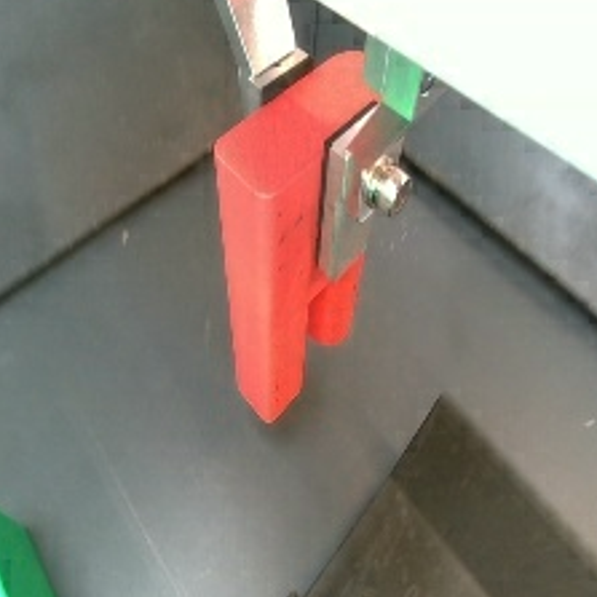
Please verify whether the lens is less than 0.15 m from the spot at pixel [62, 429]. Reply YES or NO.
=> NO
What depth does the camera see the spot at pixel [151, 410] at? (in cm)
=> 22.1 cm, roughly.
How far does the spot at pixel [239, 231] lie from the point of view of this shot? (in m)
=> Depth: 0.130 m.
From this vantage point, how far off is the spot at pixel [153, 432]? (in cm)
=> Close to 21.6 cm.
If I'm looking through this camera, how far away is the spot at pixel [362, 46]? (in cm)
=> Estimated at 32.4 cm.
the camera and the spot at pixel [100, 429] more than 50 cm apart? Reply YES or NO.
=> NO
